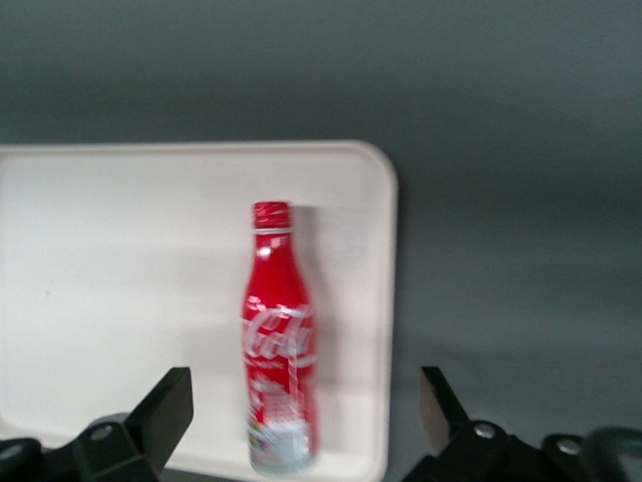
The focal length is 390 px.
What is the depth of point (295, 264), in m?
0.282
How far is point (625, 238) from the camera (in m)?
0.267
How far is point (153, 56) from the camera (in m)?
0.325
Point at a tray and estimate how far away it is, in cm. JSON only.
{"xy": [121, 302], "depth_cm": 34.0}
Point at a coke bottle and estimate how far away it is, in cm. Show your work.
Pixel: (279, 342)
Edge pixels: (242, 338), (316, 337)
Apparent size = √((316 - 242)² + (338 - 337)²) = 74 px
Physical size ≈ 5.3 cm
Distance from the camera = focal length · physical size / apparent size = 390 · 5.3 / 74 = 27.9 cm
